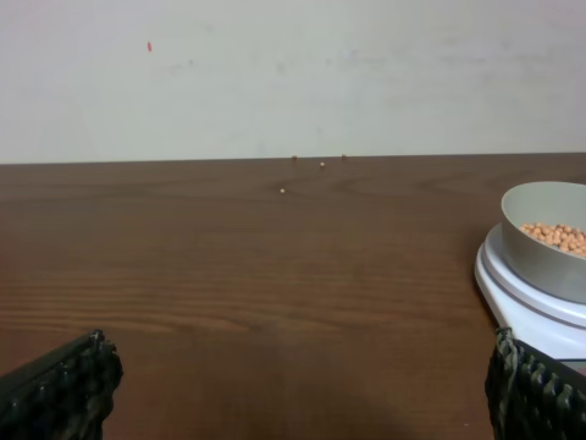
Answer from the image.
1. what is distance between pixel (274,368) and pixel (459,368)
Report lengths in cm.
I'd say 13.4 cm.
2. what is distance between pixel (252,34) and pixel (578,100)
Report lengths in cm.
I'd say 47.8 cm.
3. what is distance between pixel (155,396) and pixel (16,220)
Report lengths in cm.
I'd say 34.1 cm.
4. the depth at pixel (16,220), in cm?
Depth: 48.4 cm.
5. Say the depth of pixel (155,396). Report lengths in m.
Pixel (155,396) sits about 0.272 m away.
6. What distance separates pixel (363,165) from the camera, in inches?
It's about 23.0 in away.
